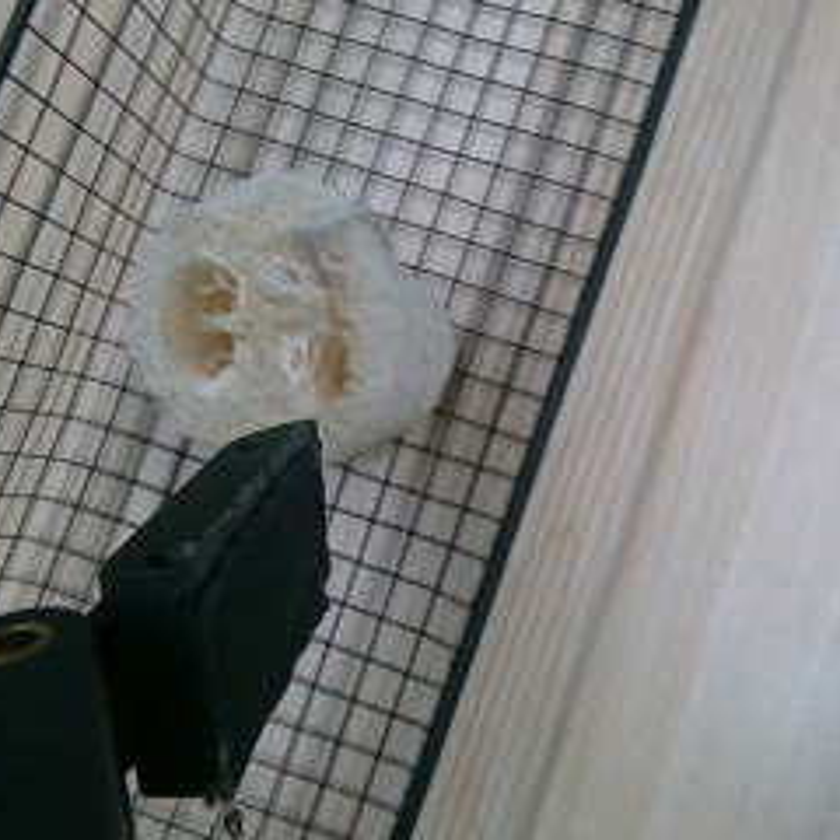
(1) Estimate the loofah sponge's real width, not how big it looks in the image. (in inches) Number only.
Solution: 2.3
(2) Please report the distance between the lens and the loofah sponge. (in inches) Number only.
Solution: 6.2
